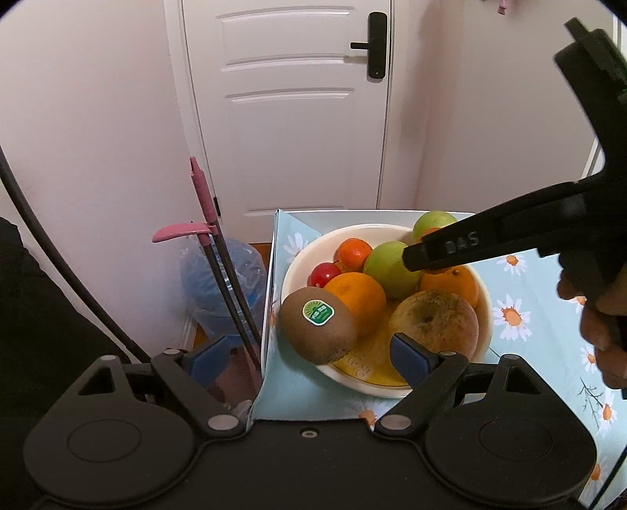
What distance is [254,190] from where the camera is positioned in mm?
1294

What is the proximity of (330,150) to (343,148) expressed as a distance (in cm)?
5.4

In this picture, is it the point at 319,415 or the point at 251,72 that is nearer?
the point at 319,415

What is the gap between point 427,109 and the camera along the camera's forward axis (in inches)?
39.64

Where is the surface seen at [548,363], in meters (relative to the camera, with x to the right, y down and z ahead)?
(0.260, 0.100, 0.227)

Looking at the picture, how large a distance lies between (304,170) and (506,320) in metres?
1.11

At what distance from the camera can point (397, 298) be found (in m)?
0.27

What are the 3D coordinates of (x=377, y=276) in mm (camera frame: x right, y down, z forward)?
(61, 4, 261)

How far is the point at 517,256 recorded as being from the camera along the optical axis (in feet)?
1.11

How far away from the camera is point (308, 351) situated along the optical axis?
7.71 inches

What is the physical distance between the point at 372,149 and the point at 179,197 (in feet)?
2.71

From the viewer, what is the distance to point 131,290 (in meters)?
0.73

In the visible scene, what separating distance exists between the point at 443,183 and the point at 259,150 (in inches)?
30.06

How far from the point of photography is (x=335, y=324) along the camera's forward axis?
19.7 centimetres

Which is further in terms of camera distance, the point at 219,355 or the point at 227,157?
the point at 227,157

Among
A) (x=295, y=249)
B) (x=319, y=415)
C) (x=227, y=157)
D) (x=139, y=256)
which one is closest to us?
(x=319, y=415)

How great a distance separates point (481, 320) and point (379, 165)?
111.1cm

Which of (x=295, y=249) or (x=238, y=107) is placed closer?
(x=295, y=249)

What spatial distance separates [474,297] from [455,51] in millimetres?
965

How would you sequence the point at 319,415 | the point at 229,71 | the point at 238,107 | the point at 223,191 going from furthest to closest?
the point at 223,191 → the point at 238,107 → the point at 229,71 → the point at 319,415

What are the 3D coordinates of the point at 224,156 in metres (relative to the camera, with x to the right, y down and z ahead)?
(-0.371, -0.497, 1.160)

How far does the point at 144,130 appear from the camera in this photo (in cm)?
74.0

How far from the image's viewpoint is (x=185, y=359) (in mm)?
108
